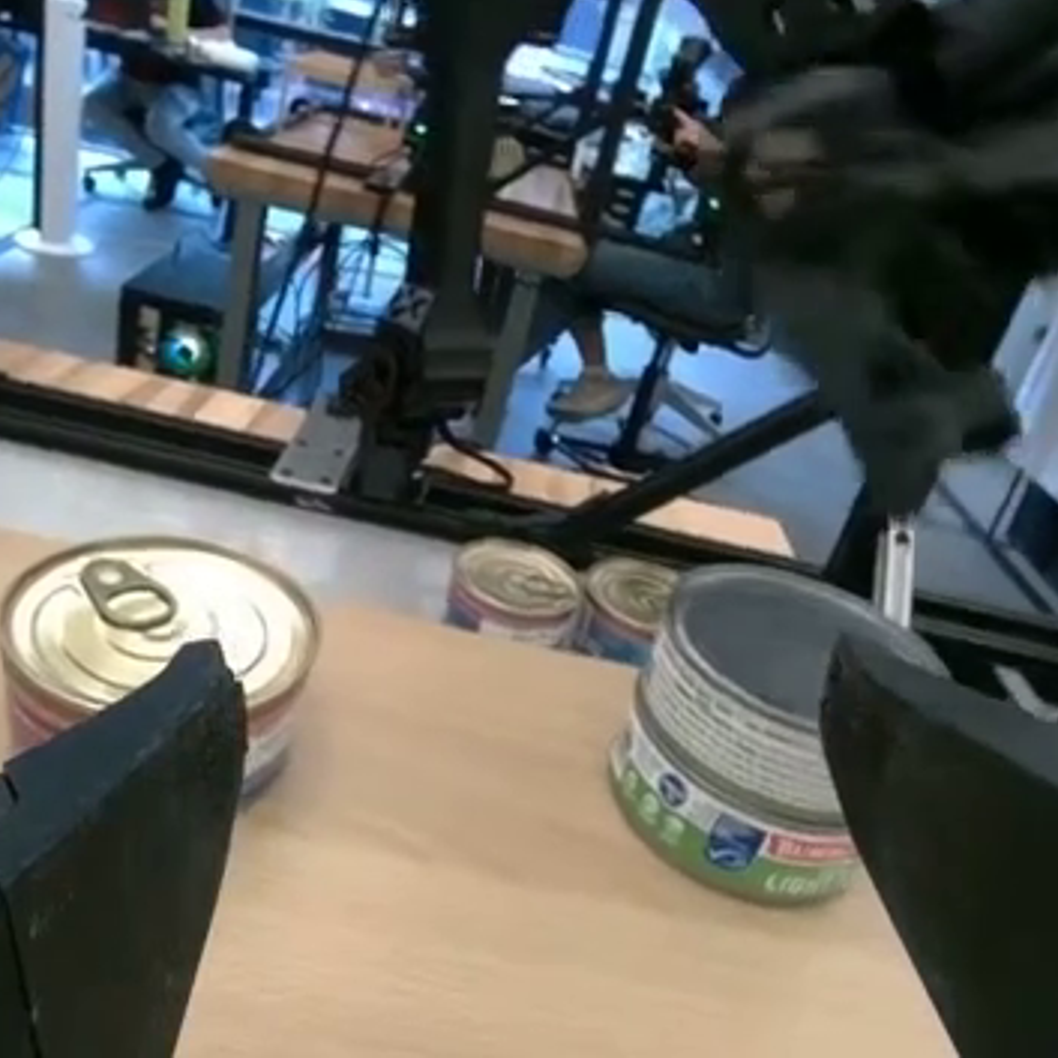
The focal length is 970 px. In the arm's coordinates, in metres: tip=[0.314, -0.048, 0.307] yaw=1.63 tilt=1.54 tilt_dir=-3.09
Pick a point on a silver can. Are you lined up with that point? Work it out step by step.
Silver can: at (750, 726)
Where the gripper would land, going straight down: below the image
Offset right in the image ≈ 0.090 m
Offset up in the image ≈ 0.125 m
Image right, in the arm's axes = (cos(yaw), sin(yaw)) = (cos(1.63), sin(1.63)) = (-0.059, 0.998)
Image up, in the arm's axes = (-sin(yaw), cos(yaw)) = (-0.998, -0.059)
Move = offset right × image right + offset up × image up = 0.090 × (-0.059, 0.998) + 0.125 × (-0.998, -0.059) = (-0.130, 0.082) m
Goal = tip + move = (0.314, -0.048) + (-0.130, 0.082) = (0.184, 0.034) m
Distance to move = √((-0.130)² + 0.082²) = 0.154 m
Lined up (within 0.02 m)? 0.154 ≥ 0.02, so no
